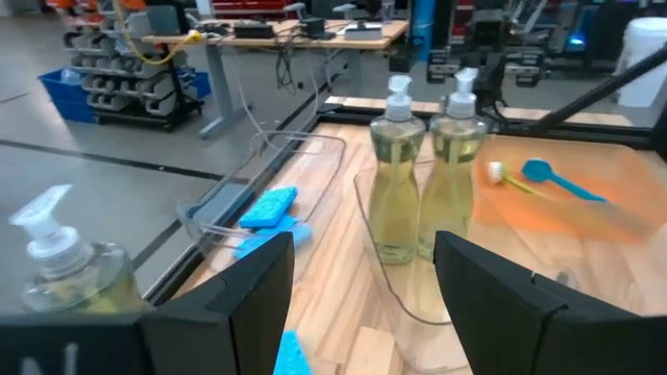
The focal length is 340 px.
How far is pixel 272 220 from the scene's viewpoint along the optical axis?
0.516 metres

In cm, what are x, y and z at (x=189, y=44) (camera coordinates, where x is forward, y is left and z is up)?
(228.7, 100.6, 100.2)

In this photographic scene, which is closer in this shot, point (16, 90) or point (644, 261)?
point (644, 261)

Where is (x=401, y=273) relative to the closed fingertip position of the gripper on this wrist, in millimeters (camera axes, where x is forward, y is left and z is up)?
(349, -79, -93)

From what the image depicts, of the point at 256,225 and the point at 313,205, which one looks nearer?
the point at 256,225

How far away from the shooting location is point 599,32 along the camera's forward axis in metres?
3.226

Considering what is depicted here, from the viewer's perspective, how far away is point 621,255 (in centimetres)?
46.2

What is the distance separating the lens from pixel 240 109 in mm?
3146

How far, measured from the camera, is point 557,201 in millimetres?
480

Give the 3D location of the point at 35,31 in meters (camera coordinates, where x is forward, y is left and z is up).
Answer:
(4.817, 4.324, 2.293)

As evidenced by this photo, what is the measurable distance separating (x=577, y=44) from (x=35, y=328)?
14.343 feet

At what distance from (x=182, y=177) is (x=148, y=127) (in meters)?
1.042

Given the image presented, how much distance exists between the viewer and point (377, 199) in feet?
1.382

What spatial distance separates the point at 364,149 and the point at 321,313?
16.58 inches

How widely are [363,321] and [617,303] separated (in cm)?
30.7

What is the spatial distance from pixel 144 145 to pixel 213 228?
264.2 cm

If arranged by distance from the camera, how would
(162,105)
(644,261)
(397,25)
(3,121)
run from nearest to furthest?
1. (644,261)
2. (397,25)
3. (162,105)
4. (3,121)

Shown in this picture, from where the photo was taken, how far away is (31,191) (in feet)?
7.449

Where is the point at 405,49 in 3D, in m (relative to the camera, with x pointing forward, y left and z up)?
(2.091, -0.432, 0.880)

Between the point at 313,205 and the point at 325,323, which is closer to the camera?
the point at 325,323

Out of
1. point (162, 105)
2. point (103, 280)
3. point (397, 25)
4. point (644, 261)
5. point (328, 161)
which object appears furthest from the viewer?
point (162, 105)

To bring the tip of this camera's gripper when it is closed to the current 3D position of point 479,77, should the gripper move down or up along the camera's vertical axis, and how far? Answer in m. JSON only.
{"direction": "up", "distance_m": 0.195}

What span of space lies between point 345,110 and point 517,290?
864 mm

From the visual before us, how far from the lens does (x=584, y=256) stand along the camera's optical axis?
18.33 inches

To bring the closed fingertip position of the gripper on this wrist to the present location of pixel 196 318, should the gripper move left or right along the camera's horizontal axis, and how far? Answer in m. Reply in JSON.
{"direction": "left", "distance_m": 0.034}

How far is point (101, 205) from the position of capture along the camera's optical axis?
2100 millimetres

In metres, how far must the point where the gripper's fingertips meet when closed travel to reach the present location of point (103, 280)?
0.206
